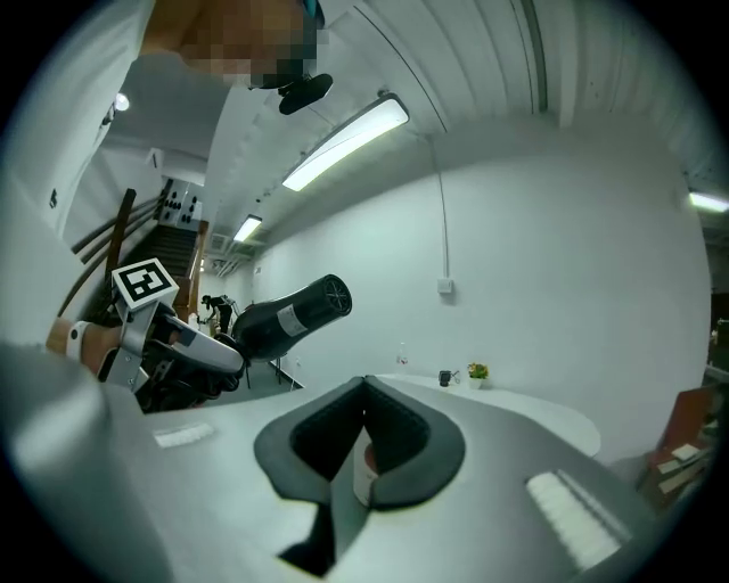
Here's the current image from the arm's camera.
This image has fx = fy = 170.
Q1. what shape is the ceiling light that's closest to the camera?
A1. it's a long, narrow rectangle with rounded ends.

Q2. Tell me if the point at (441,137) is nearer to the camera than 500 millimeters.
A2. No

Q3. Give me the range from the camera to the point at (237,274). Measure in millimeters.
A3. 4804 millimeters

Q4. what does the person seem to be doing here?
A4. they seem to be handling a hair dryer using hand-held grippers.

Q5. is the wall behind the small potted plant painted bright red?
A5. no, the wall behind the plant is white.

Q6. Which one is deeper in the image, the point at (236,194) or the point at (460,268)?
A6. The point at (236,194)

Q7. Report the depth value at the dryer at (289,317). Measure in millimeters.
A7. 154 millimeters

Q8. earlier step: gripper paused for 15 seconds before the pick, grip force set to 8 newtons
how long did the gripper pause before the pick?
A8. 15 seconds

